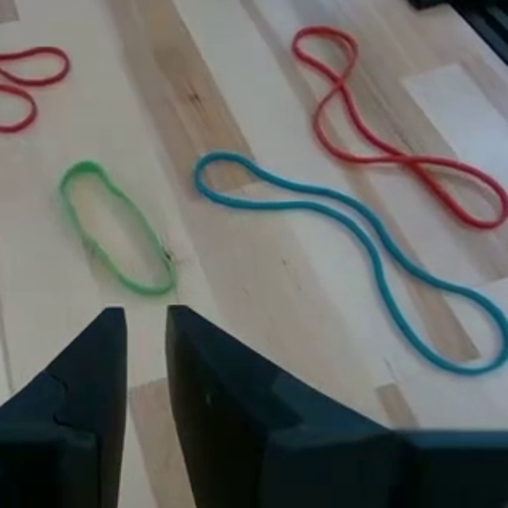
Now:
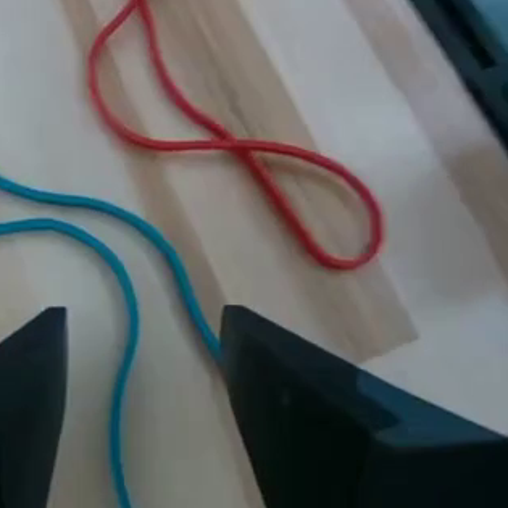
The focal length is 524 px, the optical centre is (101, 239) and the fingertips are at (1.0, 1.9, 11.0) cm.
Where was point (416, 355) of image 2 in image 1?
out of view
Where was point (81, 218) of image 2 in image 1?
[324, 201]
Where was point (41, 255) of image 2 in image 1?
[302, 221]
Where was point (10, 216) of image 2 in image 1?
[282, 199]
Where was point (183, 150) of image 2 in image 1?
[375, 162]
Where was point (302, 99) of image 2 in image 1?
[448, 135]
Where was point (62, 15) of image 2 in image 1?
[293, 94]
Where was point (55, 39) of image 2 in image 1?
[292, 107]
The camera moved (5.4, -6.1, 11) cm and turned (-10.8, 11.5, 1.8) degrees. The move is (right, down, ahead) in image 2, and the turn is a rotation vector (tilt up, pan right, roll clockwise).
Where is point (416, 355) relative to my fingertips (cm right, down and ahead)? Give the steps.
In image 1: out of view, so can't triangulate
Depth ≈ 12.9 cm
Right of the camera = (x − centre x) × depth ÷ focal length = (416 − 101) × 12.9 ÷ 524 = 7.8 cm
Down from the camera = (y − centre y) × depth ÷ focal length = (355 − 239) × 12.9 ÷ 524 = 2.9 cm
From the fingertips = (right, down, depth) − fingertips = (7.8, 2.9, 12.9) − (1.0, 1.9, 11.0) = (6.8, 1.0, 1.9) cm
Between the fingers? no
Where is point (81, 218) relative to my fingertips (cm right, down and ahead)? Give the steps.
In image 1: (324, 201)
Lens distortion: small
With the camera's turn undone = (324, 201) rotated by (10.8, -11.5, -1.8) degrees = (210, 99)
Shift in x = 210 − 81 = 129 px
Pixels from centre = 210 − 101 = 109 px
Depth = (focal length × move right − pixels from centre × move ahead) ÷ shift = (524 × 5.4 − 109 × 11) ÷ 129 = (2829.6 − 1199) ÷ 129 = 1630.6 ÷ 129 = 12.6 cm
Right of the camera = (x − centre x) × depth ÷ focal length = (81 − 101) × 12.6 ÷ 524 = -0.5 cm
Down from the camera = (y − centre y) × depth ÷ focal length = (218 − 239) × 12.6 ÷ 524 = -0.5 cm
From the fingertips = (right, down, depth) − fingertips = (-0.5, -0.5, 12.6) − (1.0, 1.9, 11.0) = (-1.5, -2.4, 1.6) cm
Between the fingers? no
